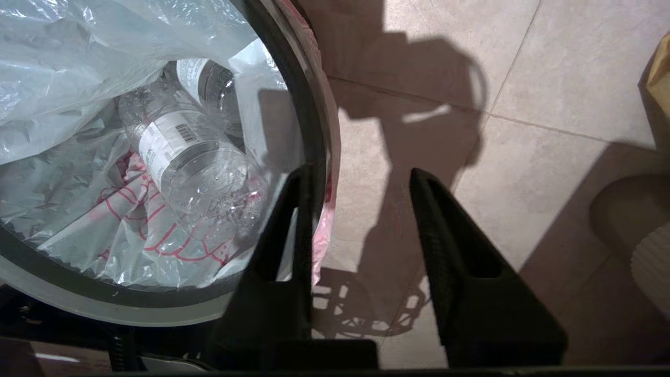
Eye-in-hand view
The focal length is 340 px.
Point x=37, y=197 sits 24.6 centimeters from the camera.
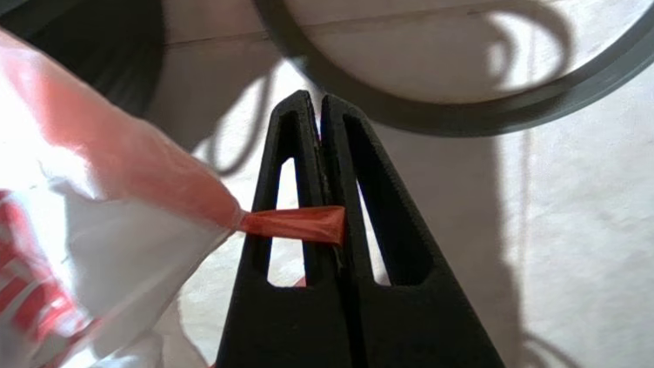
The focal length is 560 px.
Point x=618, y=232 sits 39.9 centimeters from the camera.
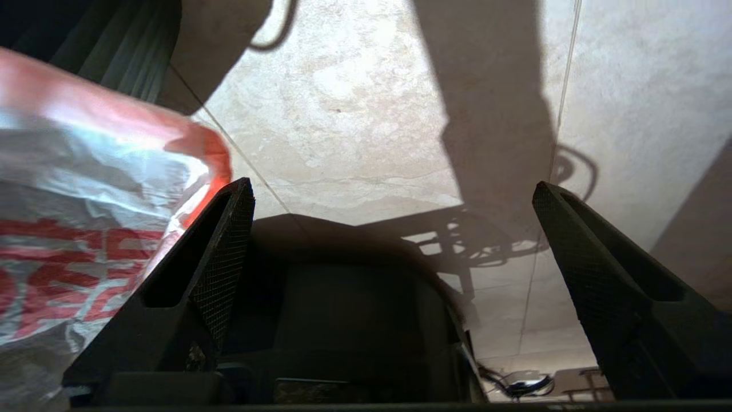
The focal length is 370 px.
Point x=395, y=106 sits 32.5 centimeters from the camera.
